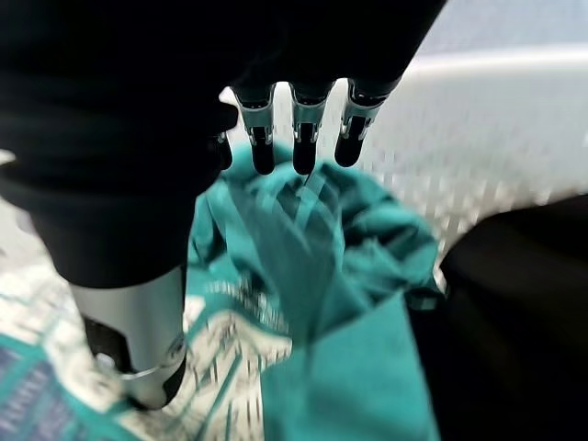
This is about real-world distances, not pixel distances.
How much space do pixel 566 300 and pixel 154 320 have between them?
214 mm

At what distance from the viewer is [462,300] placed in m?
0.194

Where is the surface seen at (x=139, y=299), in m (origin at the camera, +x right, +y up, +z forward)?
(-0.031, -0.014, 0.064)

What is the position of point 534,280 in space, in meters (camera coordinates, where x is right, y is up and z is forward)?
(0.153, -0.027, 0.174)

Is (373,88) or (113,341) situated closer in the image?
(113,341)

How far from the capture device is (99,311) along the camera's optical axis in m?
0.064

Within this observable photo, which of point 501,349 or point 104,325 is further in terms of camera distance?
point 501,349

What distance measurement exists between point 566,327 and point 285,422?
160mm

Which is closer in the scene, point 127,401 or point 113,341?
point 113,341

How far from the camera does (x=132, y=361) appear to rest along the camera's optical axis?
71mm

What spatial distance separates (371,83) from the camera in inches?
3.63

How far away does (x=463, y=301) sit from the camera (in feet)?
0.634

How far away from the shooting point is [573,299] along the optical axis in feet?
0.526

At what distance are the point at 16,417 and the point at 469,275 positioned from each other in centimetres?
28.8

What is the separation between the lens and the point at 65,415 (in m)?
0.158

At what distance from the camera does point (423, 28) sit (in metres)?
0.070

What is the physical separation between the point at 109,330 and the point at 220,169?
44 mm
